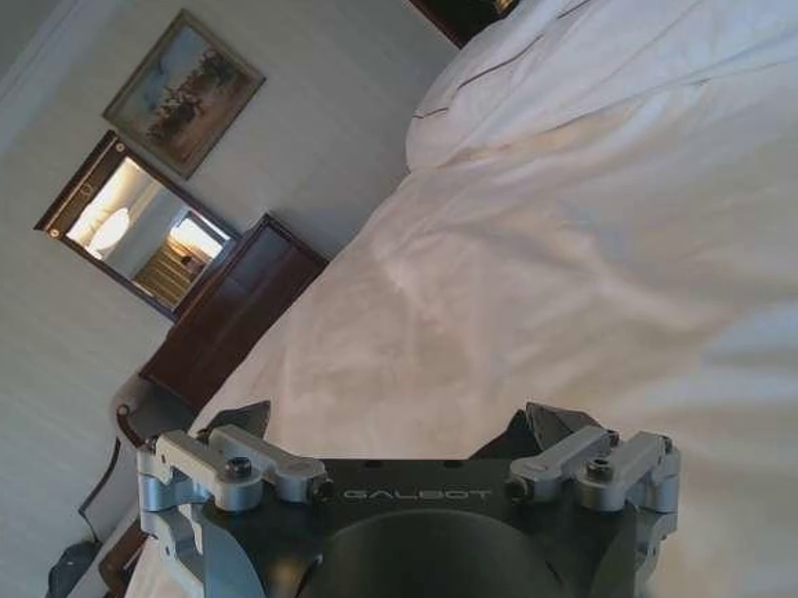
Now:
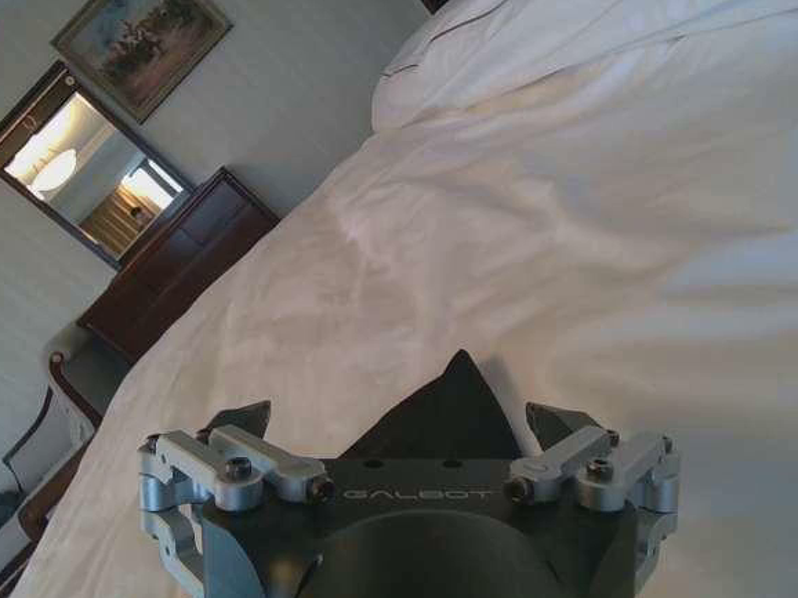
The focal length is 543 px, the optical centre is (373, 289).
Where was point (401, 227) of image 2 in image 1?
[447, 278]
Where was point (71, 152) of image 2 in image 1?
[123, 211]
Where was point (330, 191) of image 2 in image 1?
[373, 235]
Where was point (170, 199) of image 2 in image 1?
[218, 247]
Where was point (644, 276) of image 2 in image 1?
[689, 335]
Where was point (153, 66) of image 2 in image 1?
[195, 125]
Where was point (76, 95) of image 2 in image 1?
[126, 160]
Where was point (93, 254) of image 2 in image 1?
[149, 307]
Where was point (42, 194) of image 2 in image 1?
[99, 253]
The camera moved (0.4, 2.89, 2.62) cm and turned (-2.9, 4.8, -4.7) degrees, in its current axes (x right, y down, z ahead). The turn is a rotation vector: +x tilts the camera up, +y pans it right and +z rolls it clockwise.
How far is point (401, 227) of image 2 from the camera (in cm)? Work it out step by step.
Same point in image 1: (447, 278)
Lens distortion: small
Corrected for the turn = (447, 278) rotated by (2.9, -4.8, 4.7) degrees = (403, 255)
Parallax in y = 255 - 227 = 28 px
Pixels from centre = 255 - 289 = -34 px
Depth = (focal length * move down - pixels from centre * move ahead) / parallax = (543 * 2.89 - (-34) * 2.62) / 28 = (1569.27 - (-89.08)) / 28 = 1658.35 / 28 = 59.2 cm
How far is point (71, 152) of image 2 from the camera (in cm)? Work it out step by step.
Same point in image 1: (123, 211)
Lens distortion: small
Corrected for the turn = (123, 211) rotated by (2.9, -4.8, 4.7) degrees = (72, 155)
Parallax in y = 155 - 152 = 3 px, too small to triangulate
Depth ≈ 303.0 cm
